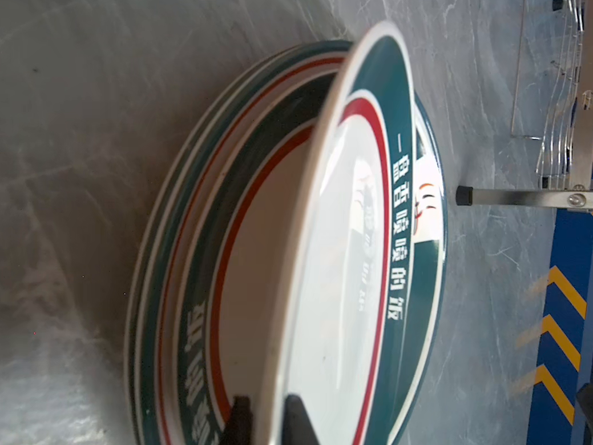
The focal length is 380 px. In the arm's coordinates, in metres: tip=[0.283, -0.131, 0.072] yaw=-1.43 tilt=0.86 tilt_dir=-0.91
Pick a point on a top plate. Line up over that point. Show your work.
Top plate: pixel (342, 278)
Spot straight below the gripper: (206, 374)
Gap right in the picture ~ 0.073 m
Gap up in the picture ~ 0.012 m
Picture right, in the arm's axes = (cos(yaw), sin(yaw)) = (cos(-1.43), sin(-1.43)) = (0.140, -0.990)
Picture up, in the arm's axes = (-sin(yaw), cos(yaw)) = (0.990, 0.140)
Move = gap right * picture right + gap up * picture up = 0.073 * (0.140, -0.990) + 0.012 * (0.990, 0.140) = (0.022, -0.071) m
New position = tip + move = (0.283, -0.131) + (0.022, -0.071) = (0.305, -0.202) m
Length of the move = sqrt(0.022**2 + (-0.071)**2) = 0.074 m
Already lined up (within 0.02 m)? 0.074 >= 0.02, so no
